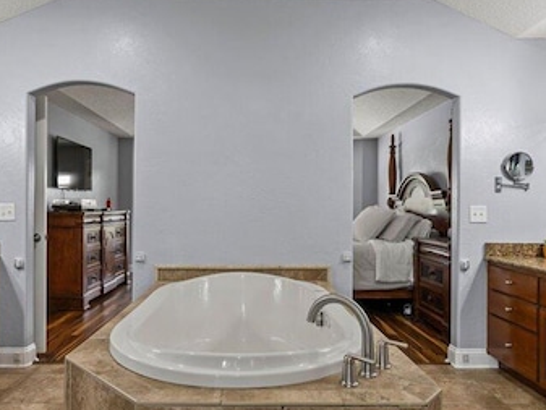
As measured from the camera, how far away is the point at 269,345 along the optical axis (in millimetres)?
2636

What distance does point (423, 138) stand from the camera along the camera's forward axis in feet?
20.5

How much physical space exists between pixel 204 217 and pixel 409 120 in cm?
460

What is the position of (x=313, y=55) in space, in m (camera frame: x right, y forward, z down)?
(0.28, 3.19, -1.04)

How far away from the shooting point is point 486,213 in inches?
130

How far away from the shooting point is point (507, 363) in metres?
3.03

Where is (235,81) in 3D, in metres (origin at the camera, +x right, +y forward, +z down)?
(-0.27, 3.16, -0.86)

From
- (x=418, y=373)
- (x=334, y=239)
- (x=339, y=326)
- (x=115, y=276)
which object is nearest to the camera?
(x=418, y=373)

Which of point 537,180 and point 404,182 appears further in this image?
point 404,182

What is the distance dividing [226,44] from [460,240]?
217 centimetres

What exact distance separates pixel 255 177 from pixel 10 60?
193 cm

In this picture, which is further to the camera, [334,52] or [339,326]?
[334,52]

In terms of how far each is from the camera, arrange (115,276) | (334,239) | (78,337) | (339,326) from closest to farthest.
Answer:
(339,326) < (334,239) < (78,337) < (115,276)

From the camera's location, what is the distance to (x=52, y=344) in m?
3.57

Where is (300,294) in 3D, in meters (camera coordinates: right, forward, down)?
(0.15, 2.60, 0.51)

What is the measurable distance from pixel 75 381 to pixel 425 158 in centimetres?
551

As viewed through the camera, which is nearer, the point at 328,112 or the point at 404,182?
the point at 328,112

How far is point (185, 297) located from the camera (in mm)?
2617

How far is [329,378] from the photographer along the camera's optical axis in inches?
55.3

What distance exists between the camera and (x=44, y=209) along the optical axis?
3.47 m

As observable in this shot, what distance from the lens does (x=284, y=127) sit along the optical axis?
317cm

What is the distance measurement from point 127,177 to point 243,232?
5.87m

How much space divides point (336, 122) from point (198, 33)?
1148mm
